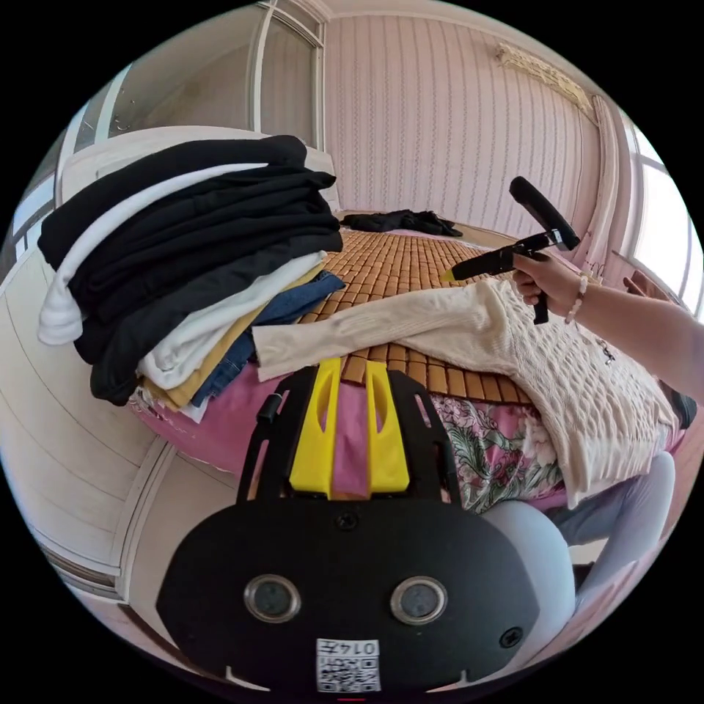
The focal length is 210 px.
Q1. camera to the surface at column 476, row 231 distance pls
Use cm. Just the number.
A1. 139.6

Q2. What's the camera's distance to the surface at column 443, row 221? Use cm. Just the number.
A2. 103.8

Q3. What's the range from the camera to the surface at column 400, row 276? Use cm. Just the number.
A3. 51.2

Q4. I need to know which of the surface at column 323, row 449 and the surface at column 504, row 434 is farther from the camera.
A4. surface at column 504, row 434

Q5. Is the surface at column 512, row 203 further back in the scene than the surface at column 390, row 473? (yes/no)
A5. yes

